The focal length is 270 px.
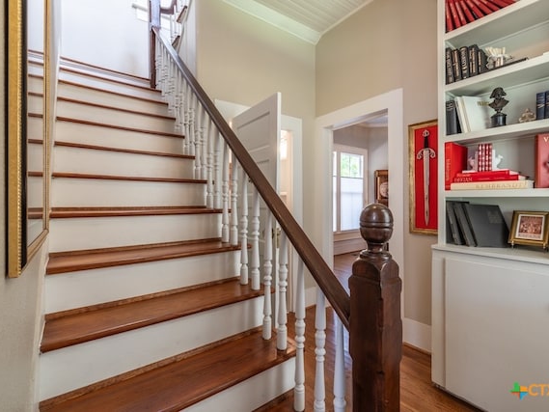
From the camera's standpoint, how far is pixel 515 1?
1442mm

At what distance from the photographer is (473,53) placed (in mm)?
1607

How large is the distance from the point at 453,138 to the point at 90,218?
87.3 inches

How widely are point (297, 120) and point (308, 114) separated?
209 millimetres

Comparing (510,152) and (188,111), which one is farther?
(188,111)

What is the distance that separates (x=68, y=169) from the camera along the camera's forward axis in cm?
182

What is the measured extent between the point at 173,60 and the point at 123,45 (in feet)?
6.49

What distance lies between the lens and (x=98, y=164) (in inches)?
75.6

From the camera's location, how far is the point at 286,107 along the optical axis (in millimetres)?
2993

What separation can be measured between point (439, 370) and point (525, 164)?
4.66ft

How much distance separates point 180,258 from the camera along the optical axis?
59.3 inches

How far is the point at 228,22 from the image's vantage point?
2.63 m

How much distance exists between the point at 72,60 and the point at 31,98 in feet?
11.4

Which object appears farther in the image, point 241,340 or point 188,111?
point 188,111

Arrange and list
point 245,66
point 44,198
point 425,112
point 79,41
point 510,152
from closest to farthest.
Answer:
point 44,198 < point 510,152 < point 425,112 < point 245,66 < point 79,41

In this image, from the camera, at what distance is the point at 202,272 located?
1.58 metres

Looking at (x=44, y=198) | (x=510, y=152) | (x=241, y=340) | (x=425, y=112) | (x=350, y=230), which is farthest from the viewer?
(x=350, y=230)

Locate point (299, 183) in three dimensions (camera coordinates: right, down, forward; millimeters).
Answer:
(295, -253, 3065)

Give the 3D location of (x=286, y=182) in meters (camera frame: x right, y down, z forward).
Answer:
(0.16, -0.29, 3.42)

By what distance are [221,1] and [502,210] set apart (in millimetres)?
2946

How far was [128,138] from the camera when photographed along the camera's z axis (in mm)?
2217

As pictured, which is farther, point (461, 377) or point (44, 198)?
point (461, 377)

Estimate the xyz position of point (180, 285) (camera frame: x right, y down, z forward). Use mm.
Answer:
(-514, 439, 1523)
